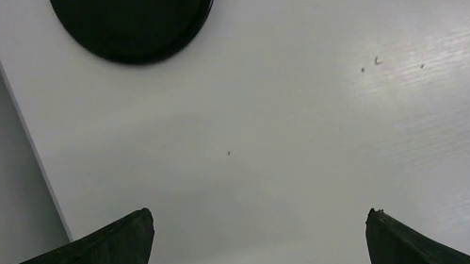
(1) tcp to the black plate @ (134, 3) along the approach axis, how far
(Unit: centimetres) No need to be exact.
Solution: About 24 centimetres, forward only.
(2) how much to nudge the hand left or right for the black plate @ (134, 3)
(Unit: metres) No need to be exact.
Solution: That's 0.12 metres left.
